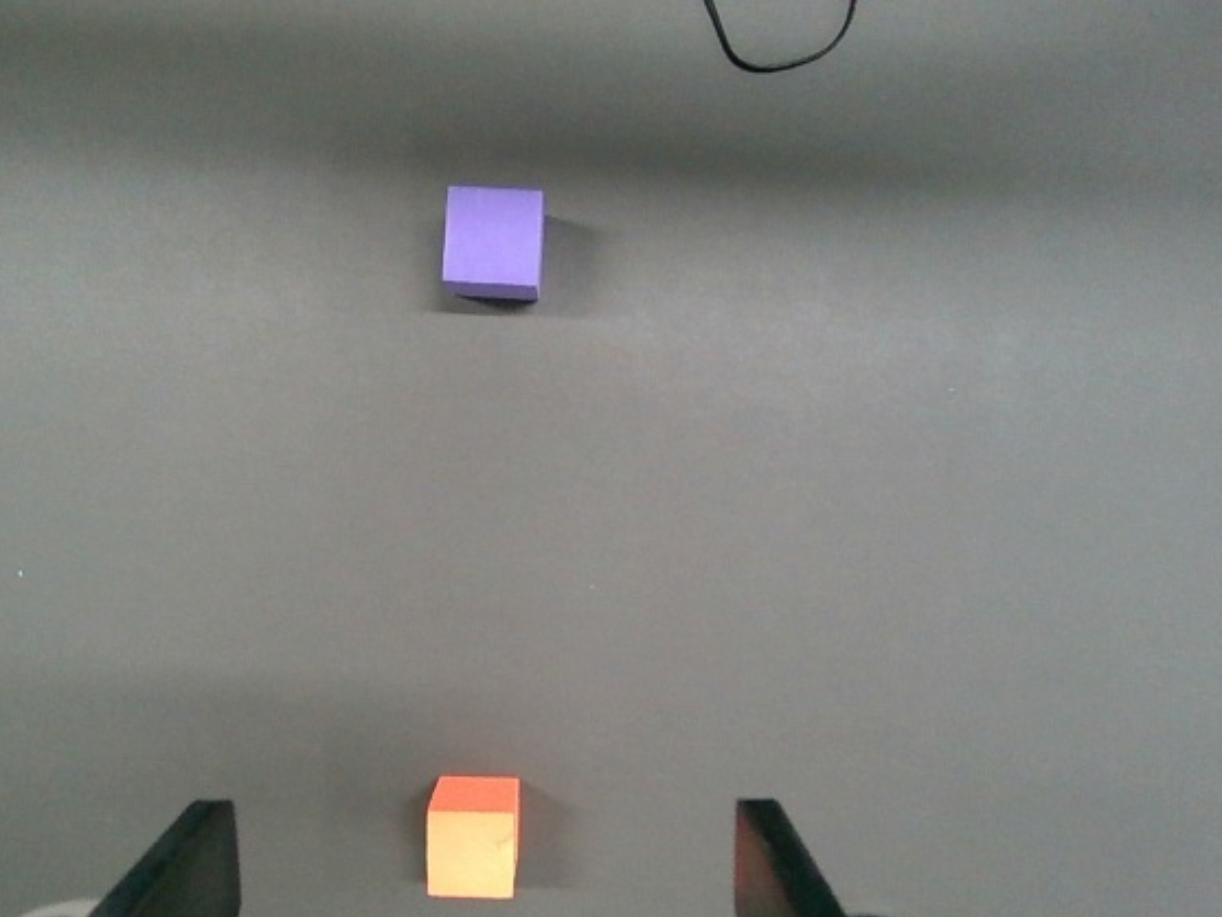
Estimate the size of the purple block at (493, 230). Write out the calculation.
True size ≈ 6.5 cm
Edge pixels: (490, 296), (496, 188)
Apparent size = √((496 − 490)² + (296 − 188)²) = 108 px
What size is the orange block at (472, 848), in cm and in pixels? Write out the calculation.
True size ≈ 8.1 cm
Edge pixels: (472, 777), (472, 896)
Apparent size = 896 − 777 = 119 px
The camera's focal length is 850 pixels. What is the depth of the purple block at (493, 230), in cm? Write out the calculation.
Distance = focal length × true size / apparent size = 850 × 6.5 / 108 = 51.2 cm
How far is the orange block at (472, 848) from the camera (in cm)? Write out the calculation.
Distance = focal length × true size / apparent size = 850 × 8.1 / 119 = 57.9 cm
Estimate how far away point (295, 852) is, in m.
0.647
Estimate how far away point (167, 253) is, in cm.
60.3
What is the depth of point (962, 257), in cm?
57.8
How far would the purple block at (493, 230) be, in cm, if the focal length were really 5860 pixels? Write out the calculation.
Distance = focal length × true size / apparent size = 5860 × 6.5 / 108 = 352.7 cm
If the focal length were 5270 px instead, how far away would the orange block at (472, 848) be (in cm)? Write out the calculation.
Distance = focal length × true size / apparent size = 5270 × 8.1 / 119 = 358.7 cm
